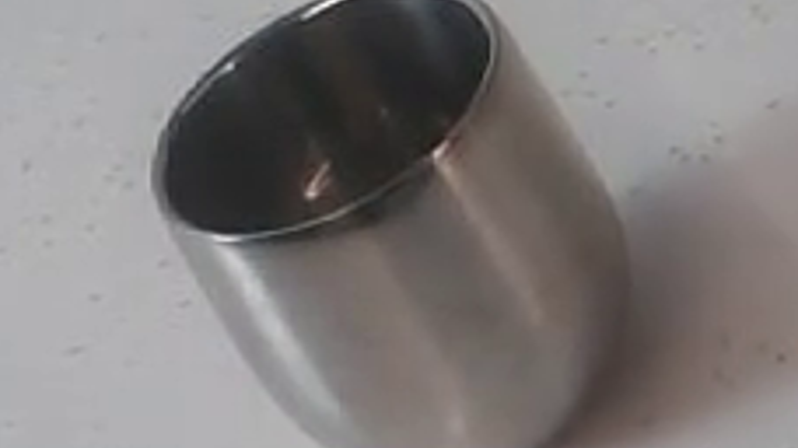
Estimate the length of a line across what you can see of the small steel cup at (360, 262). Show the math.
True size ≈ 6.9 cm
Opposite edges: (234, 340), (569, 136)
Apparent size = √((569 - 234)² + (340 - 136)²) = 392 px
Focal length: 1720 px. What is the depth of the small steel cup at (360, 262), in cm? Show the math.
Depth = focal length · true size / apparent size = 1720 · 6.9 / 392 = 30.3 cm
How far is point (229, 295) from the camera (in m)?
0.293
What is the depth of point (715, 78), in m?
0.390
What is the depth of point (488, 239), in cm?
28.8
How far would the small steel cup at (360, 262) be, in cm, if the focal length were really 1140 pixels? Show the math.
Depth = focal length · true size / apparent size = 1140 · 6.9 / 392 = 20.1 cm
